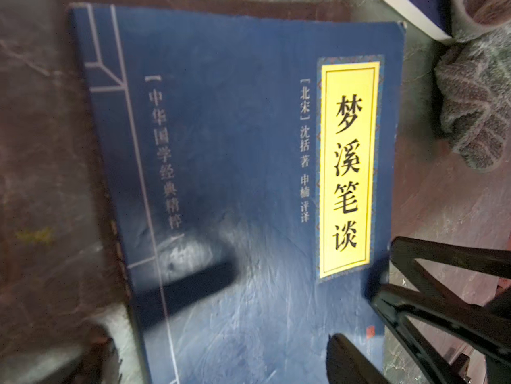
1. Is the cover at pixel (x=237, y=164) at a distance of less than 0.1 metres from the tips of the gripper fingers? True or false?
True.
